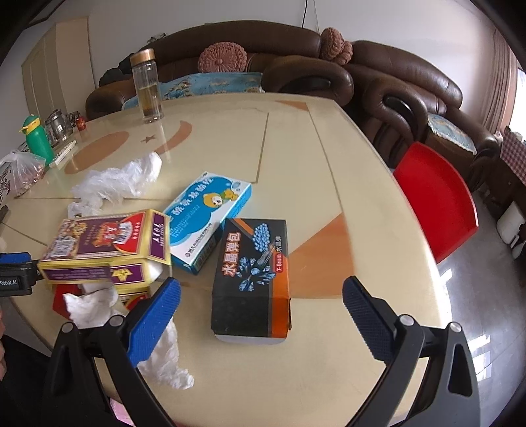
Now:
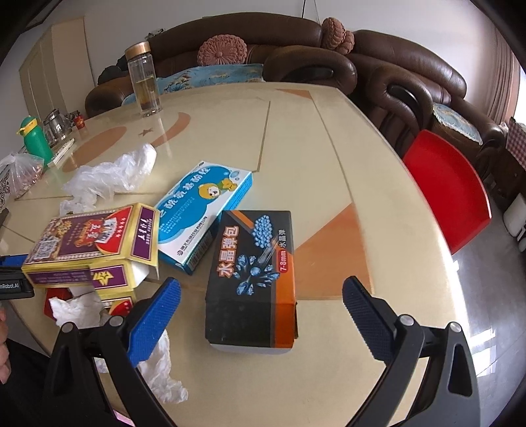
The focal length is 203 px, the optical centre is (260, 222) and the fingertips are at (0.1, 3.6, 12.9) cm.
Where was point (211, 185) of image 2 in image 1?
[215, 195]
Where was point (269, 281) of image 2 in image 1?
[267, 280]
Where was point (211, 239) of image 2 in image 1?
[214, 243]
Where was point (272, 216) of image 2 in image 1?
[269, 224]
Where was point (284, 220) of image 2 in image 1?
[280, 228]
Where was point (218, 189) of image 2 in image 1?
[221, 198]
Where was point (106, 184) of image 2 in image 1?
[115, 189]
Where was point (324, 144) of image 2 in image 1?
[318, 157]
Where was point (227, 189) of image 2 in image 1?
[229, 199]
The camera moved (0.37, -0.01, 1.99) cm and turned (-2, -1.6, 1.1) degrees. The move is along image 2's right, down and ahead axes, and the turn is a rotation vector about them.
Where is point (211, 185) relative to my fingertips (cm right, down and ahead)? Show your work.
In image 1: (215, 195)
Lens distortion: small
With the camera's turn undone = (215, 195) rotated by (2, 1.6, -1.1) degrees = (220, 189)
Parallax in x = 220 - 211 = 9 px, too small to triangulate
Depth ≈ 17.4 cm
Right of the camera ≈ -4.3 cm
Down from the camera ≈ -3.3 cm
From the fingertips = (right, down, depth) - fingertips = (-4.3, -3.3, 17.4) - (0.1, 3.6, 12.9) = (-4.4, -6.9, 4.5) cm
Is that point where the fingertips would close? no
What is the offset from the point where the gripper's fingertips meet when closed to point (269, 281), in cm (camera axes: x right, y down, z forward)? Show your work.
In image 1: (267, 280)
Lens distortion: too large to triangulate
Depth ≈ 10.9 cm
Right of the camera = (x - centre x) · depth / focal length = (269 - 260) · 10.9 / 203 = 0.5 cm
Down from the camera = (y - centre y) · depth / focal length = (281 - 222) · 10.9 / 203 = 3.2 cm
From the fingertips = (right, down, depth) - fingertips = (0.5, 3.2, 10.9) - (0.1, 3.6, 12.9) = (0.4, -0.4, -2.0) cm
Is that point where the fingertips would close? yes
